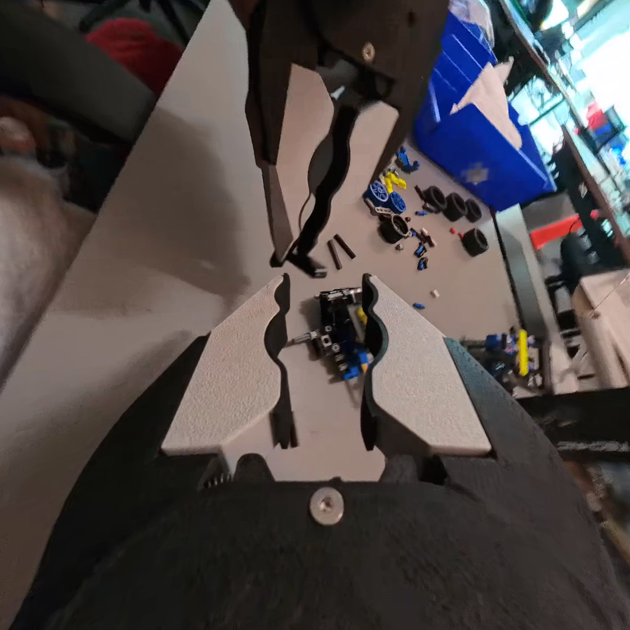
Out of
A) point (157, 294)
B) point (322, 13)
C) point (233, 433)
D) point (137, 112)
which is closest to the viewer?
point (233, 433)

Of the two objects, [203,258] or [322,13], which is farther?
[203,258]

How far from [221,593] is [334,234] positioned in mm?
297

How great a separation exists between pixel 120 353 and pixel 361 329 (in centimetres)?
16.0

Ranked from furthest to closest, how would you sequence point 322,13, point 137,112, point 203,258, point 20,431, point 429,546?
1. point 137,112
2. point 203,258
3. point 20,431
4. point 322,13
5. point 429,546

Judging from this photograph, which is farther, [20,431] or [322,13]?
[20,431]

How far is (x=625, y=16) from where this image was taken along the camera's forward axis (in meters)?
3.60

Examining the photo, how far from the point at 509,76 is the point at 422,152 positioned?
129.99 inches

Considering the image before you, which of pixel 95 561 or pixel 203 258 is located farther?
pixel 203 258

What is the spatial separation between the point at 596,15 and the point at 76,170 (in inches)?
245.34

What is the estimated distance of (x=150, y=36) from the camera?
33.41 inches

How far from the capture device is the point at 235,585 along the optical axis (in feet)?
0.14

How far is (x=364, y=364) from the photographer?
0.808 ft

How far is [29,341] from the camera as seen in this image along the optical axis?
0.513 feet

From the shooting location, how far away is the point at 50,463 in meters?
0.15

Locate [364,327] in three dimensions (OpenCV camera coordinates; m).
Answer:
(0.040, 0.009, 0.233)

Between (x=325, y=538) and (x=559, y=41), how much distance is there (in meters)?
4.51

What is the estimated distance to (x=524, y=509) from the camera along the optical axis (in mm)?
53

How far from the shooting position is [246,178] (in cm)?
26.8

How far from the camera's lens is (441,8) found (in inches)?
4.75

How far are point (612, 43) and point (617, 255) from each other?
4988 mm

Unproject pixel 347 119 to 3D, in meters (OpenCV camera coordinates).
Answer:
(0.017, -0.101, 0.145)

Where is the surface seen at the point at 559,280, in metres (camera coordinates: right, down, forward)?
(1.893, -0.278, 2.162)
